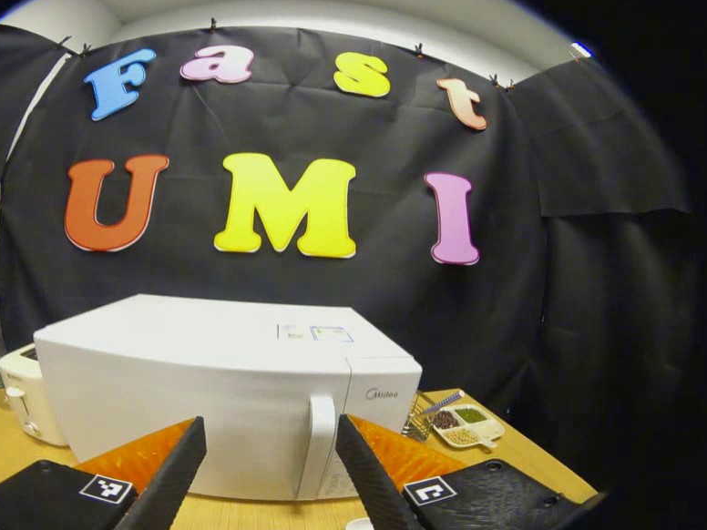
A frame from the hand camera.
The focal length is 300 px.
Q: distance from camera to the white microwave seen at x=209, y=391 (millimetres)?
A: Around 189mm.
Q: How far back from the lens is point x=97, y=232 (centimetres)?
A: Around 49.5cm.
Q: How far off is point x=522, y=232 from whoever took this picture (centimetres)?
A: Around 81.7cm.
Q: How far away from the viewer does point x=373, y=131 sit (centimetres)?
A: Around 76.3cm.
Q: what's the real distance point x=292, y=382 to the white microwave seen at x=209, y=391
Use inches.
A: Around 2.7in.
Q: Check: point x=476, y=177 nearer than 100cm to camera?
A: Yes.
